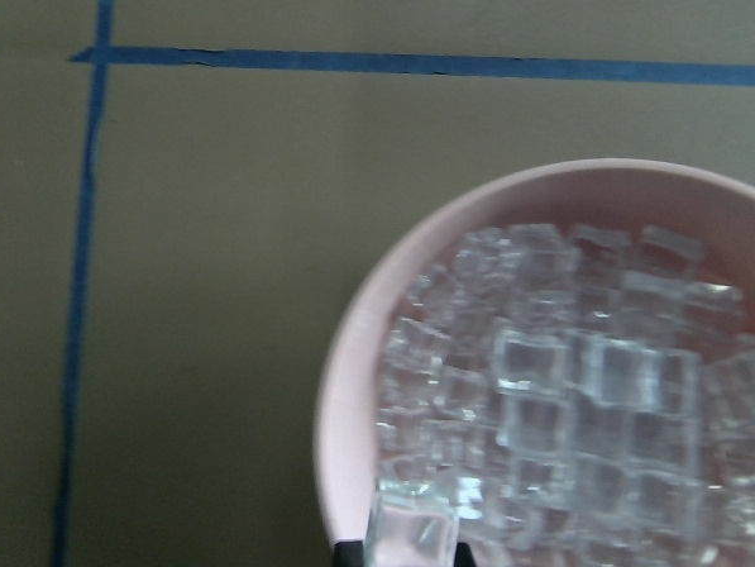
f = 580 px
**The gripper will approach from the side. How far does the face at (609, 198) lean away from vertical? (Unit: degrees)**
16 degrees

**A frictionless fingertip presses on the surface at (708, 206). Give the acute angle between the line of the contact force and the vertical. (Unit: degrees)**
79 degrees

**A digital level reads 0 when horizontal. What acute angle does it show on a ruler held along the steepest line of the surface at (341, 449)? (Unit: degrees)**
78 degrees

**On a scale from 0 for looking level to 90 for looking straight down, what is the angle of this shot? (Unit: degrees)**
83 degrees

